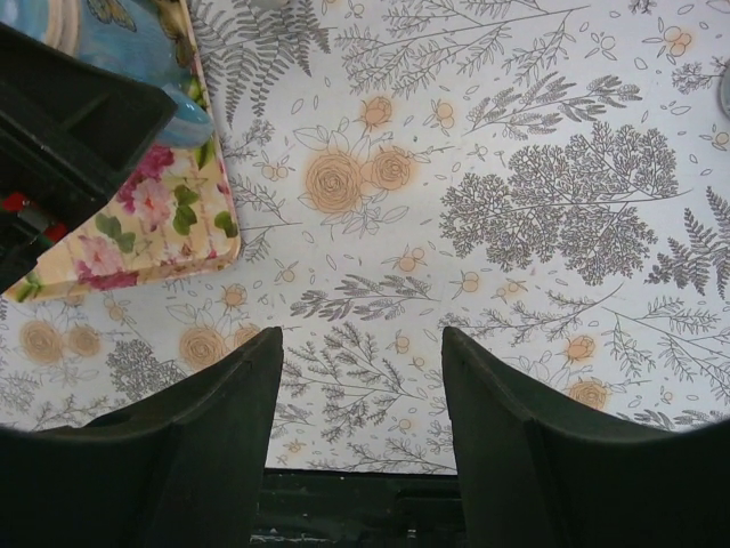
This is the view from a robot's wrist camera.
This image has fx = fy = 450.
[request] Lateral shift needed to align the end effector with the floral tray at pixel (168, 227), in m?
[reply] 0.148m to the left
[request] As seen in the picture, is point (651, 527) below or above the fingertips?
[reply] Below
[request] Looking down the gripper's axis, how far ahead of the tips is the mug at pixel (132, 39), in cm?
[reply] Around 17.1cm
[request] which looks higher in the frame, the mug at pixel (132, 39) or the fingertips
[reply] The mug at pixel (132, 39)
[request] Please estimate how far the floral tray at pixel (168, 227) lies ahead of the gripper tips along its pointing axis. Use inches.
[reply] Around 6.5in
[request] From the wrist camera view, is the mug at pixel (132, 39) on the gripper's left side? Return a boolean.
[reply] True
